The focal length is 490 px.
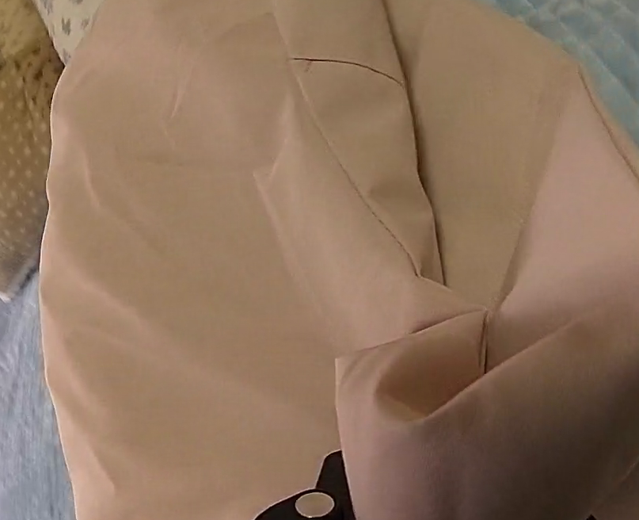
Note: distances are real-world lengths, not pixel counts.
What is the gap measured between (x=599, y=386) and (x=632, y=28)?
0.201 metres

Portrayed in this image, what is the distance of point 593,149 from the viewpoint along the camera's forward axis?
119mm

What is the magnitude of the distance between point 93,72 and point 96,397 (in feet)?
0.497

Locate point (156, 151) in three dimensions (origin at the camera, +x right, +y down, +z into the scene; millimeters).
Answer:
(-64, -42, 179)

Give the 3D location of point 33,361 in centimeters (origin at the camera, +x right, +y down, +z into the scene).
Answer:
(-37.6, 11.9, 54.0)

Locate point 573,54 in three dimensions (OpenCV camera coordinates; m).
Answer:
(0.115, -0.101, 0.194)

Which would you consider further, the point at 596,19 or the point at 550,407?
the point at 596,19

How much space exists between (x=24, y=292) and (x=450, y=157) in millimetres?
764

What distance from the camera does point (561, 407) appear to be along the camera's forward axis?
0.216 feet

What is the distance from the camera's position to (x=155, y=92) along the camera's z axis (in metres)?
0.185

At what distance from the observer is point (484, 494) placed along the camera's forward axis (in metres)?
0.063

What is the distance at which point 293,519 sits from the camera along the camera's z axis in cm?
7.5

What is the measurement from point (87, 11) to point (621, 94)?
1.733 ft

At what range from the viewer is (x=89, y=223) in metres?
0.183

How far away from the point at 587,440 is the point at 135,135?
0.187 m

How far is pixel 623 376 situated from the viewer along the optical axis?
0.067 meters

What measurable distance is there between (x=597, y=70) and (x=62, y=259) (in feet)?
0.808

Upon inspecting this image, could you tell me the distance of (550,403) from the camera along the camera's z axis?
66 millimetres

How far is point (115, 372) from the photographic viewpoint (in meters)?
0.156
